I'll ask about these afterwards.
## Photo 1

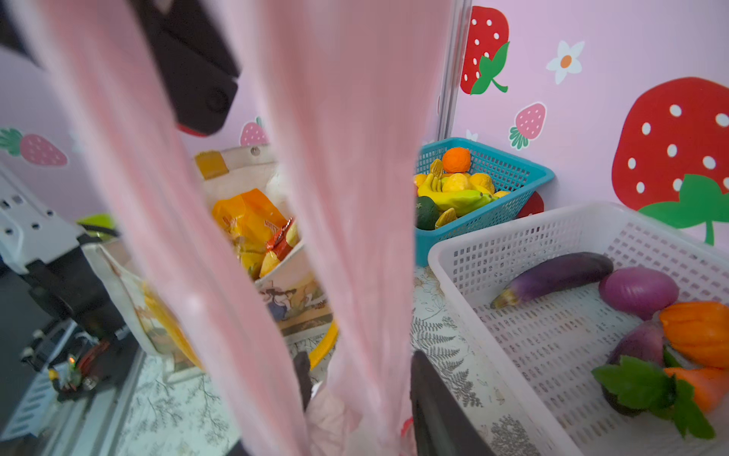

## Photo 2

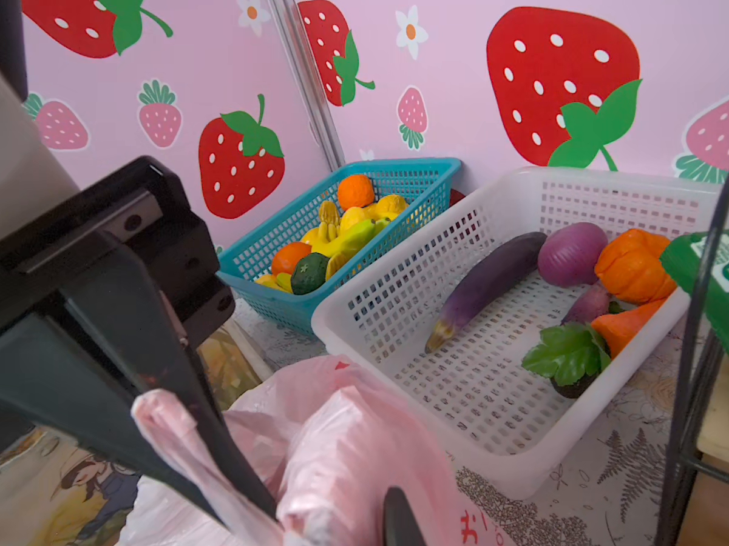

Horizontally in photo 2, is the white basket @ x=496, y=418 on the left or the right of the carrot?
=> left
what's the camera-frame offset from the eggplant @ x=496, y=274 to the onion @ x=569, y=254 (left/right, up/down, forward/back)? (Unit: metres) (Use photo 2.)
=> 0.063 m right, then 0.019 m up, then 0.045 m back
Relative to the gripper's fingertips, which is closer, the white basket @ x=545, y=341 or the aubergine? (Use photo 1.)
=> the white basket
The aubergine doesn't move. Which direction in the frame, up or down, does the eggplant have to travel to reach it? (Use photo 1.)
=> up
